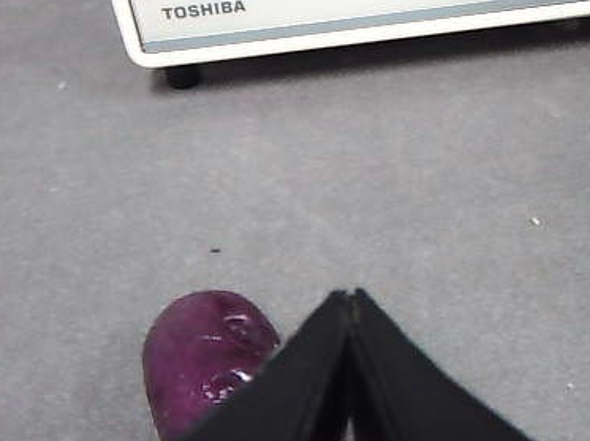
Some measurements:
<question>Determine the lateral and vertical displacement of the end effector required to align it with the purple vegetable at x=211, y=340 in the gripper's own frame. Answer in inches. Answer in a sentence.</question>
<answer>You'd move 1.6 in left and 2.0 in down.</answer>
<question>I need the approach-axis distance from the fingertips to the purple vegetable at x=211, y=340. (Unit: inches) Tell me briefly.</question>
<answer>Roughly 2.9 in.</answer>
